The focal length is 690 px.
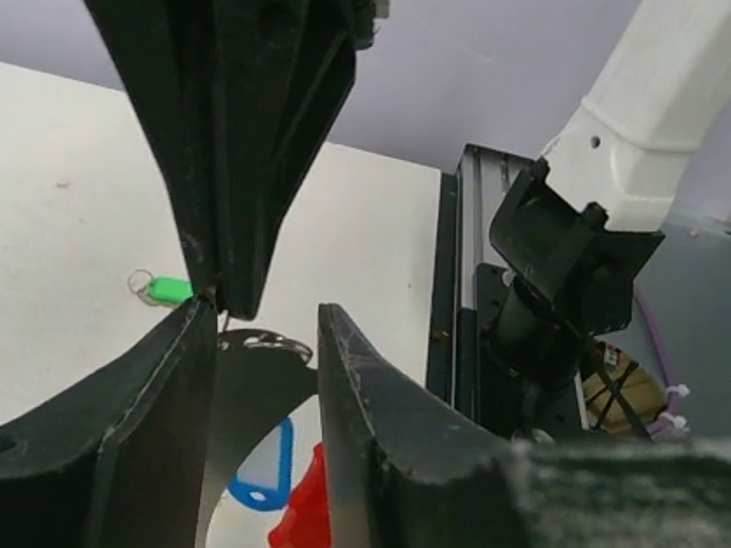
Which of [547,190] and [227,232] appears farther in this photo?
[547,190]

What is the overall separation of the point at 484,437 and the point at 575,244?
13.20 inches

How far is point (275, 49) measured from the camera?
13.5 cm

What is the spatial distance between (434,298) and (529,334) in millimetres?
100

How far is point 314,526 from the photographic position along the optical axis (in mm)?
242

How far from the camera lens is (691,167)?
0.706m

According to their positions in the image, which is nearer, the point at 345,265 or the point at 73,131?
the point at 345,265

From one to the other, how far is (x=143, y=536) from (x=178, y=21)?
99 mm

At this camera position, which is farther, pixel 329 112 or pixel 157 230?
pixel 157 230

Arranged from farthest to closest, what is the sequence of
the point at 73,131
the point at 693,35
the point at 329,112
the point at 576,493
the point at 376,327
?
1. the point at 73,131
2. the point at 376,327
3. the point at 693,35
4. the point at 329,112
5. the point at 576,493

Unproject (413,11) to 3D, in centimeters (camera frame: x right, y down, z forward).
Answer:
(4.6, -25.5, 65.9)

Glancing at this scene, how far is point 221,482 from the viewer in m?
0.200

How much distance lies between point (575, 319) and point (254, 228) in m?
0.314

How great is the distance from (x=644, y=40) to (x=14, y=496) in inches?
14.91

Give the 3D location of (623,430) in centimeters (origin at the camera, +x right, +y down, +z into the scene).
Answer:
(17.2, 10.4, 48.8)

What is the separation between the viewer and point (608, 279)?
40.9 cm

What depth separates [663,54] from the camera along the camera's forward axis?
1.148 feet

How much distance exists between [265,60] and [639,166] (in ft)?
0.945

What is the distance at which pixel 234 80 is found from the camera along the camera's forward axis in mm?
138

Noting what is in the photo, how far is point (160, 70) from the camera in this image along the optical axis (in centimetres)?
13.8

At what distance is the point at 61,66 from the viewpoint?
73.1 cm

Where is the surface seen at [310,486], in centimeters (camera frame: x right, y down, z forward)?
(-1.9, 7.2, 23.7)

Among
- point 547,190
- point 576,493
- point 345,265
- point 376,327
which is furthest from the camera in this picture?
point 345,265
